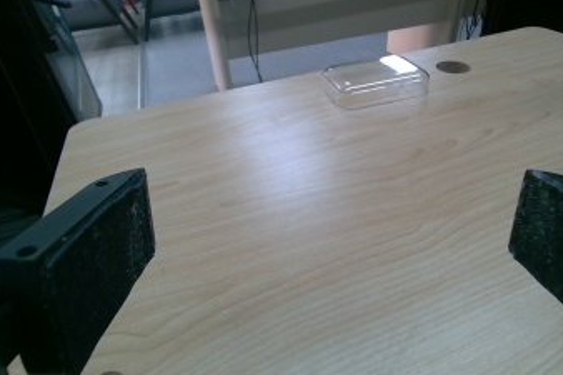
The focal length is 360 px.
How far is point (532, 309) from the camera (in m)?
0.232
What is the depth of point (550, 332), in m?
0.219
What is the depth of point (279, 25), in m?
1.555
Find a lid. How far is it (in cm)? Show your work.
Location: (373, 80)
Edge pixels: (324, 91), (426, 71)
Apparent size = sqrt((426 - 324)**2 + (91 - 71)**2) = 104 px
True size ~ 13.9 cm
Distance = focal length * true size / apparent size = 360 * 13.9 / 104 = 48.1 cm
